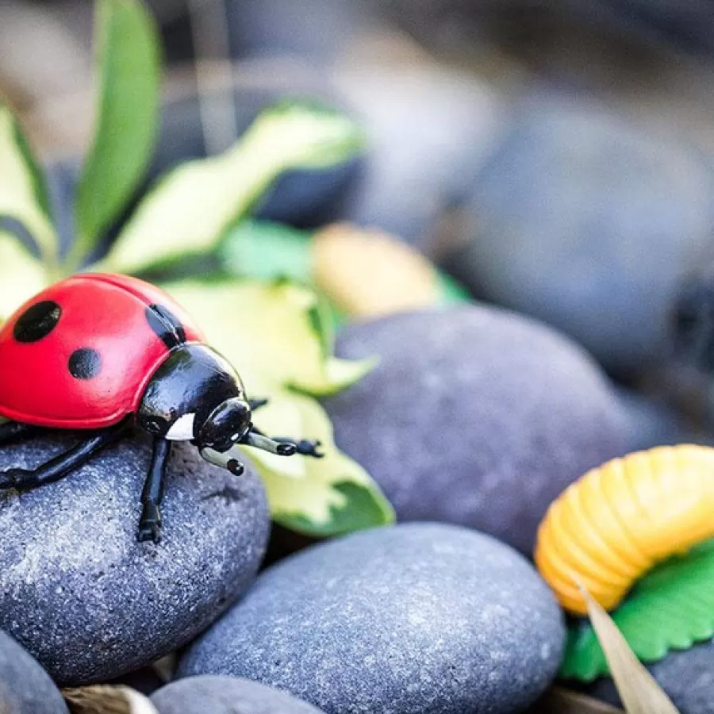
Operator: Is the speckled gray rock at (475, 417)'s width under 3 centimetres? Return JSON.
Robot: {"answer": false}
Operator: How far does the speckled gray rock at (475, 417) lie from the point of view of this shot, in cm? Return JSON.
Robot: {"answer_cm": 32}
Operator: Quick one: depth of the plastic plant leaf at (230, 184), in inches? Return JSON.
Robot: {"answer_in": 14}
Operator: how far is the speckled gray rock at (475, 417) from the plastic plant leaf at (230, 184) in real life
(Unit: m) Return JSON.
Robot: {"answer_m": 0.09}
